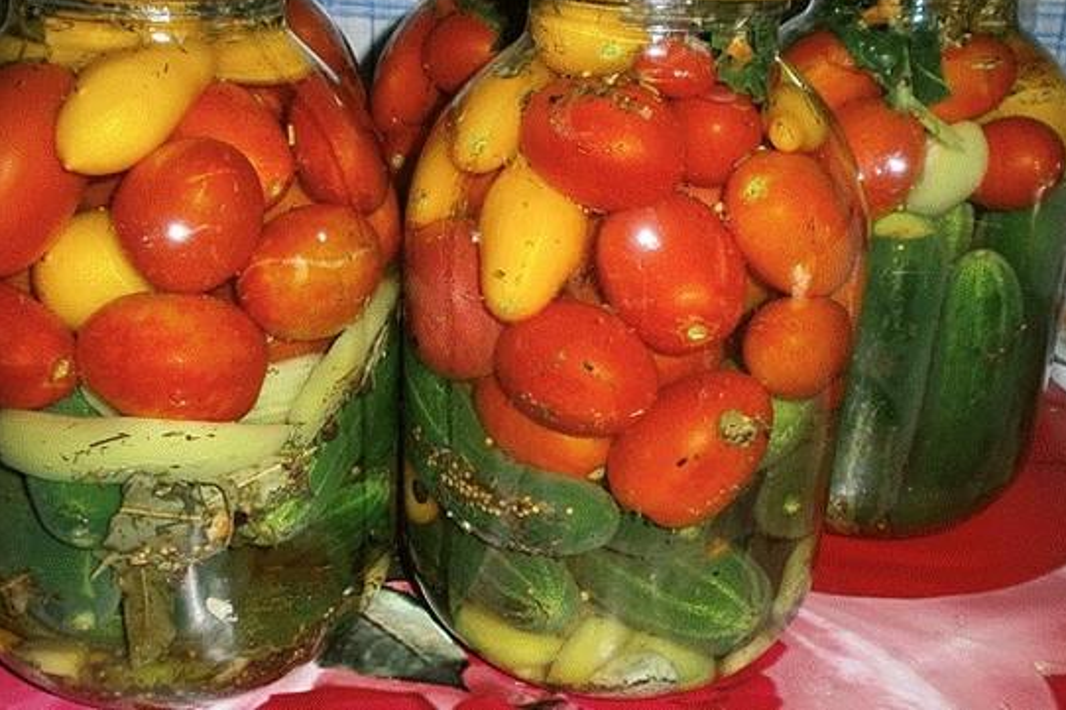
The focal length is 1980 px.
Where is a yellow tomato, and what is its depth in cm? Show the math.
Position in the image: (528, 242)
Opposite edges: (516, 321), (535, 172)
Span in pixels = √((535 - 516)² + (321 - 172)²) = 150 px
Real span ≈ 4.6 cm
Depth = focal length · real span / span in pixels = 1980 · 4.6 / 150 = 60.7 cm
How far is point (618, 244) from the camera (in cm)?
60.1
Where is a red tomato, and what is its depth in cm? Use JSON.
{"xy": [0, 172], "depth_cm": 59.0}
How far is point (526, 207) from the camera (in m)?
0.610
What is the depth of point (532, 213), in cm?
60.9
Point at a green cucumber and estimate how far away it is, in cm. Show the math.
Position in the image: (888, 370)
Opposite edges: (856, 532), (915, 217)
Span in pixels = √((915 - 856)² + (532 - 217)²) = 320 px
Real span ≈ 12.1 cm
Depth = focal length · real span / span in pixels = 1980 · 12.1 / 320 = 74.9 cm
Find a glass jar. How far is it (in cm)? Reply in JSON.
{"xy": [628, 331], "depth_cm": 61.0}
